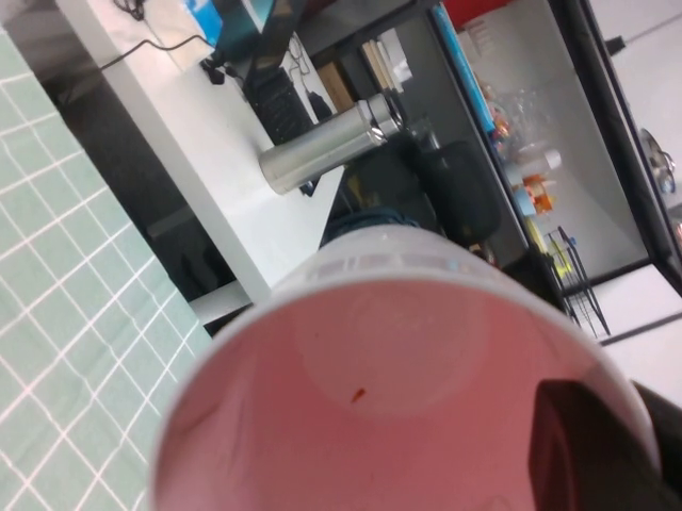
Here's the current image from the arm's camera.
Which has the larger depth value, pixel (157, 199) or pixel (444, 208)? Format: JSON
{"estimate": "pixel (444, 208)"}
What's the range from the camera to pixel (42, 368), in feet? Format: JSON
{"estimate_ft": 1.4}
Let me know the depth of pixel (662, 35). Measure in feet. Format: JSON
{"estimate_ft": 8.0}
For pixel (88, 408) and pixel (459, 117), whose distance to the camera is larger? Format: JSON
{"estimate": "pixel (459, 117)"}
What's the distance from my viewpoint to pixel (558, 65), in feet? Format: JSON
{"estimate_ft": 7.7}
